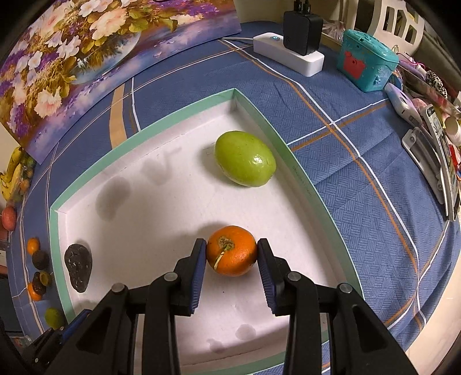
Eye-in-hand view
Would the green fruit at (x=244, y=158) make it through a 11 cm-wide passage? yes
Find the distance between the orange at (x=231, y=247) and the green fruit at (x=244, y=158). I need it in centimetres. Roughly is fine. 6 cm
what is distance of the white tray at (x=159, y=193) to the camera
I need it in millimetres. 162 mm
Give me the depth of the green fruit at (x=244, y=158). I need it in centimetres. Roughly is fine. 12 cm
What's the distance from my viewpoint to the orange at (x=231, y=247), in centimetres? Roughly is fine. 11 cm
